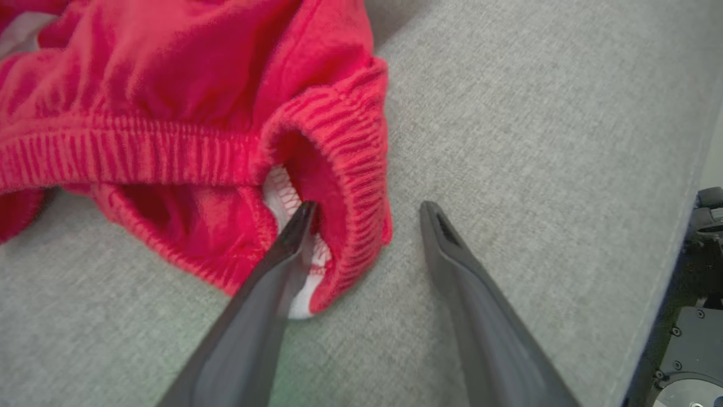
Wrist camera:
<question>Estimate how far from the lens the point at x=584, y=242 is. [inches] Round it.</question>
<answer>4 inches</answer>
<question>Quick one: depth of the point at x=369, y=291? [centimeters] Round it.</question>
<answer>9 centimeters</answer>
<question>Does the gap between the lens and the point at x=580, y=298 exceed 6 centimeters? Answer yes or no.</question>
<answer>yes</answer>
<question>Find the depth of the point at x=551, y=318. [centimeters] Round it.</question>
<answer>9 centimeters</answer>
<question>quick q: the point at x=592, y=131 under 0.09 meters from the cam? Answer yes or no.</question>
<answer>no</answer>
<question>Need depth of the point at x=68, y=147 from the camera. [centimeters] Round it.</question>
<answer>8 centimeters</answer>
